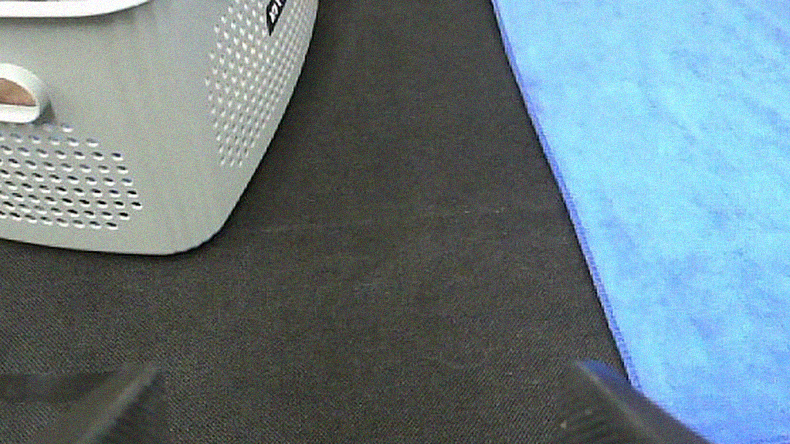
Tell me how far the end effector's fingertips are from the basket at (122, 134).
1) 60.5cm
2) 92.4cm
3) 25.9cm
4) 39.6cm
3)
